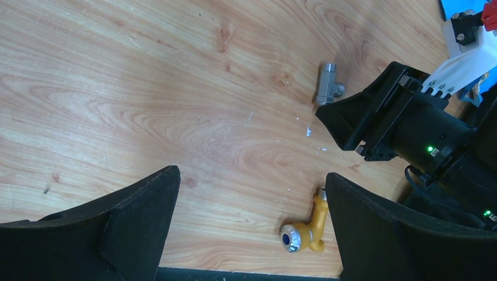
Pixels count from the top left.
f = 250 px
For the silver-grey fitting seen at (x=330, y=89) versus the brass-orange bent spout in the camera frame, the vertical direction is up.
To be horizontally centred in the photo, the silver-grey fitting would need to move left.
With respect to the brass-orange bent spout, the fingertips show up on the left side of the frame.
